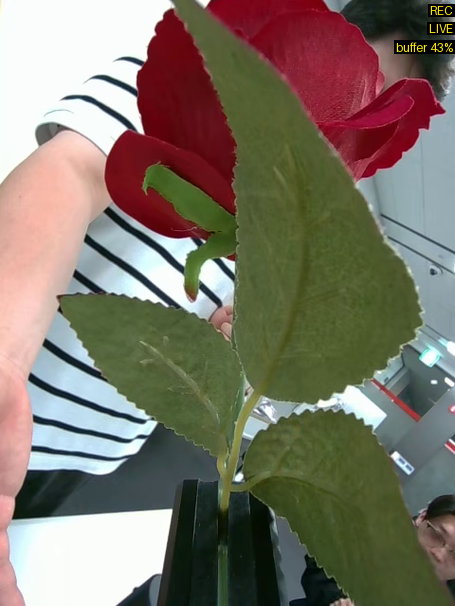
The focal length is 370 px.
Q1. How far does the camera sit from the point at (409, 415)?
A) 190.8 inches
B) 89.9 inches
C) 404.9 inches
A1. A)

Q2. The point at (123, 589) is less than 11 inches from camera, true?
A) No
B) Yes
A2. A)

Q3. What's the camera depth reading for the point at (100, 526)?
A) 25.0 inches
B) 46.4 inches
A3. A)

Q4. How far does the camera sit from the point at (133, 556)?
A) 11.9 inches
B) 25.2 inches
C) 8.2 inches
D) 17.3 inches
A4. B)

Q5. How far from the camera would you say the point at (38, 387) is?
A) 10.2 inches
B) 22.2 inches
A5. B)

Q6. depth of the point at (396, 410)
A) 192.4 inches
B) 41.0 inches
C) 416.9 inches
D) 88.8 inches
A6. A)

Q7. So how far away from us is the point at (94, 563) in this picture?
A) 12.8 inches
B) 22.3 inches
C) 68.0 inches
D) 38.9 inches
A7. B)

